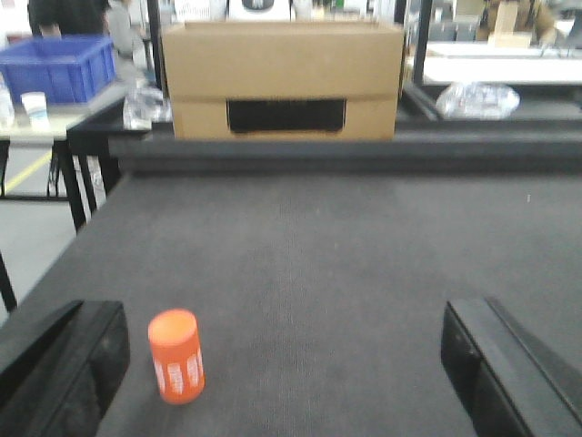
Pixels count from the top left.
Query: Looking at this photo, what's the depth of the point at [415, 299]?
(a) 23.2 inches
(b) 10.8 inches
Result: (a)
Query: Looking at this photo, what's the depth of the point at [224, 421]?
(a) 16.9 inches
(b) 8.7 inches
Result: (a)
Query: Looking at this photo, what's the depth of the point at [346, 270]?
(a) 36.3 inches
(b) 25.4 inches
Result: (b)
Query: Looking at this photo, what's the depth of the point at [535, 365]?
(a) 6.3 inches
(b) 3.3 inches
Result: (b)
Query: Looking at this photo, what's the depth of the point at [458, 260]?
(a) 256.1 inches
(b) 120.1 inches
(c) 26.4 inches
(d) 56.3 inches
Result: (c)
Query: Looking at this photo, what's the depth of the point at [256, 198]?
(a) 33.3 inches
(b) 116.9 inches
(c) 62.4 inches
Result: (a)
